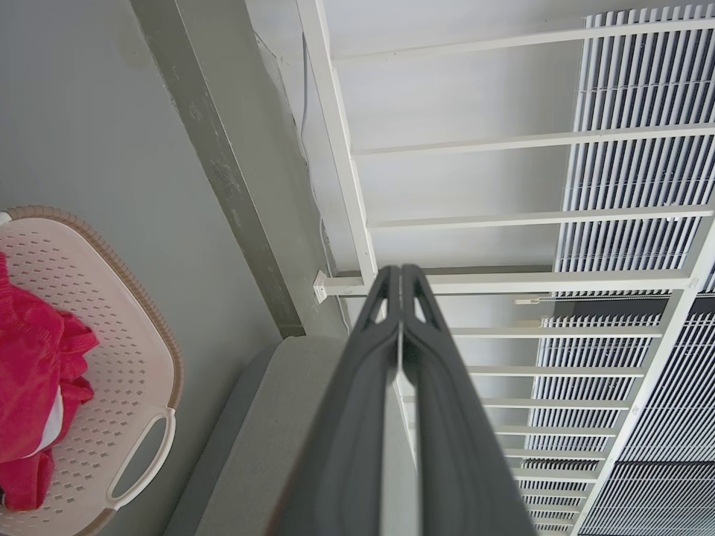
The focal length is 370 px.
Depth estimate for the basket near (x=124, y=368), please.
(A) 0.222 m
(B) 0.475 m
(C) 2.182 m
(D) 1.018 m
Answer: (B)
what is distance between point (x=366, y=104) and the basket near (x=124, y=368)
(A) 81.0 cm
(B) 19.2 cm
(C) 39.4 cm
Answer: (A)
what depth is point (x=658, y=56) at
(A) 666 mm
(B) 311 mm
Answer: (A)
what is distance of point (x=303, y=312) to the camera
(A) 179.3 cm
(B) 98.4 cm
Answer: (B)
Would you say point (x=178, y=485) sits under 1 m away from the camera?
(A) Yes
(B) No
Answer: (A)
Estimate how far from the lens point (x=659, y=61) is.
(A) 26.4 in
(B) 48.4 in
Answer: (A)
